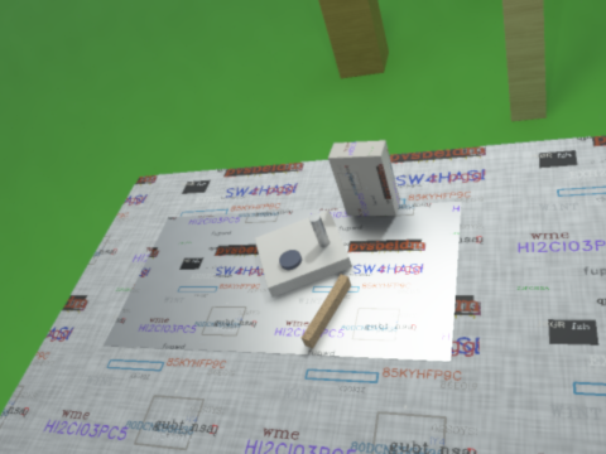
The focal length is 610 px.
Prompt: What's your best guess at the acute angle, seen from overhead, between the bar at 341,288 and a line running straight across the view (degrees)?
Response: 59°.

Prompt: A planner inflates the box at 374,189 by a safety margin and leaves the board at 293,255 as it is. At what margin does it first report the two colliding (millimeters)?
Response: 20 mm.

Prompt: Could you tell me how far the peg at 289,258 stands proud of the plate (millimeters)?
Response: 7 mm.

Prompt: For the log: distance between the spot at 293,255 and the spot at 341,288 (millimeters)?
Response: 85 mm.

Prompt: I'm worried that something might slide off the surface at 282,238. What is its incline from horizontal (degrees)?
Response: 0°.

